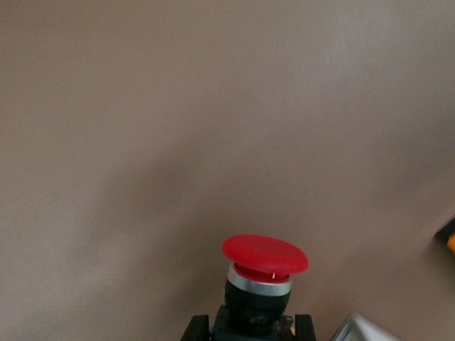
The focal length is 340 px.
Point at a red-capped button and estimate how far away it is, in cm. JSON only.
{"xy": [264, 254], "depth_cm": 14.7}
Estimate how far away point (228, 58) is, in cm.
37.5
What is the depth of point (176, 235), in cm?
40.8
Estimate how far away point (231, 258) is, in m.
0.148
